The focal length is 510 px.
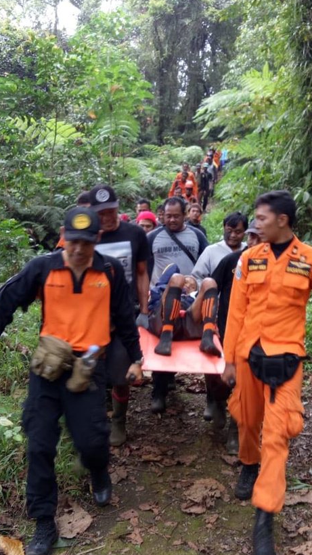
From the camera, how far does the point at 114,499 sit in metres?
3.59

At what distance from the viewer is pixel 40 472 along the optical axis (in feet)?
9.77

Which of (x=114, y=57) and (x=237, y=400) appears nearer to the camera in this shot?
(x=237, y=400)

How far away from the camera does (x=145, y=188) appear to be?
14615mm

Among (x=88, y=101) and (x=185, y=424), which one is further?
(x=88, y=101)

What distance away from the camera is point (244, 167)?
10.00 m

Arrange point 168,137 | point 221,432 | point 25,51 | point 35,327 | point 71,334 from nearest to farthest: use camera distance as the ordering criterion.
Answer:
point 71,334 → point 221,432 → point 35,327 → point 25,51 → point 168,137

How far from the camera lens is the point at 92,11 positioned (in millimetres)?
26297

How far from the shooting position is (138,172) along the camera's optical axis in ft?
47.1

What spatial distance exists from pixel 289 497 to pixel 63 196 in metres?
7.31

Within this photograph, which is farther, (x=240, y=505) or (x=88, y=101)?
(x=88, y=101)

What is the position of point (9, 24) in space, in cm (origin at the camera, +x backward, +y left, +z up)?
(-1675, 477, 828)

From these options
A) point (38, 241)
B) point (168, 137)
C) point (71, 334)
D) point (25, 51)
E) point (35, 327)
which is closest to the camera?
point (71, 334)

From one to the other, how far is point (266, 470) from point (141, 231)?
7.92 feet

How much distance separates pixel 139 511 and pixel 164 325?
1.49 metres

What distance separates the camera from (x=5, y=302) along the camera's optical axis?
9.95 feet

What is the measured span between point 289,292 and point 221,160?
17.3 metres

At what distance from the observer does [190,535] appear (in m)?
3.23

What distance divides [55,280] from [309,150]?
7.07 m

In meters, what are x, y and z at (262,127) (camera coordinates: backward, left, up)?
(-9.74, -2.06, 2.89)

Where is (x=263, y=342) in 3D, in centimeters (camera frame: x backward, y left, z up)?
(-310, -66, -39)

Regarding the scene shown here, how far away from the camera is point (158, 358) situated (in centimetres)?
412

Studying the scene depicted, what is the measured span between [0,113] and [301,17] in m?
5.08
